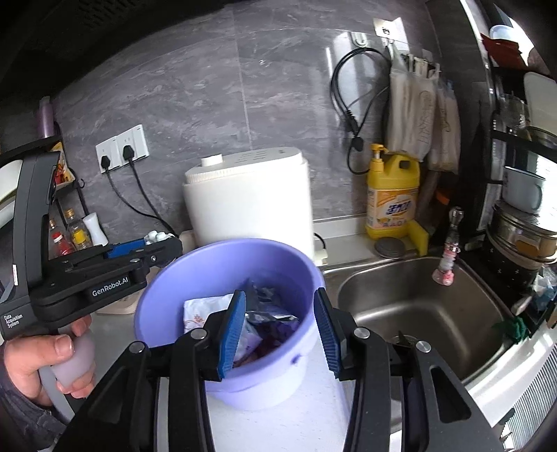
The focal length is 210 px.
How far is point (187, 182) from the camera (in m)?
0.281
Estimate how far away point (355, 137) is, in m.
0.427
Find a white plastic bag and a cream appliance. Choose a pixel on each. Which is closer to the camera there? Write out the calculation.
White plastic bag: at (444, 156), depth ≈ 38.7 cm
Cream appliance: at (250, 193), depth ≈ 27.7 cm
Compare the depths: 27.7 < 38.7
Closer: cream appliance
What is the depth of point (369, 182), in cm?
46.3
